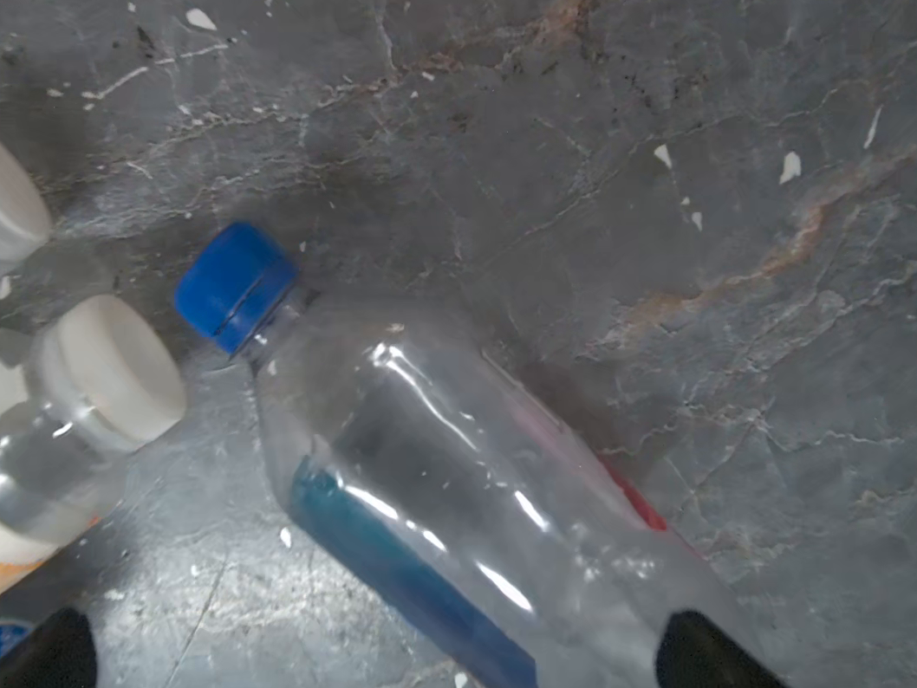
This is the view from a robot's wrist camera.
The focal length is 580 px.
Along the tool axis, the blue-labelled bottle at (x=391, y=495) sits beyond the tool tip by 44 millimeters.
